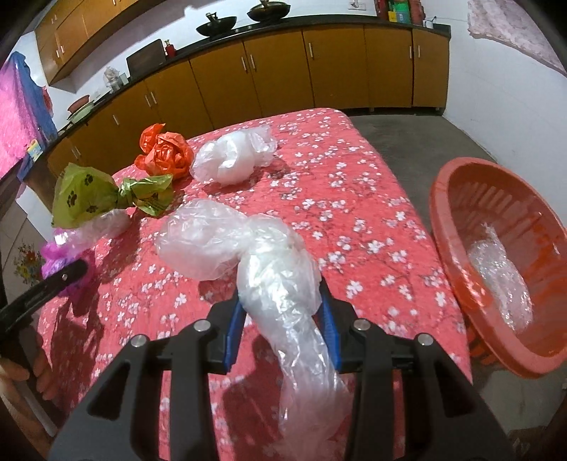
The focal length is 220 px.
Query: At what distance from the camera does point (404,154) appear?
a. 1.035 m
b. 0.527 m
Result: a
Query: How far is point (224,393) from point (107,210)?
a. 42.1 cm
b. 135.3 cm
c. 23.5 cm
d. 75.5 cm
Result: c
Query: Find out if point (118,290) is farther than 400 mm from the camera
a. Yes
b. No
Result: b
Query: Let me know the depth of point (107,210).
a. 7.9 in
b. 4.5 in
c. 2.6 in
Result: a
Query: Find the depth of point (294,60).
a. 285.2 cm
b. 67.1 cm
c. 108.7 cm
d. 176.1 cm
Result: c
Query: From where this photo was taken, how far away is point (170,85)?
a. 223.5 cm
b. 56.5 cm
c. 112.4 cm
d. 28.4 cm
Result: c
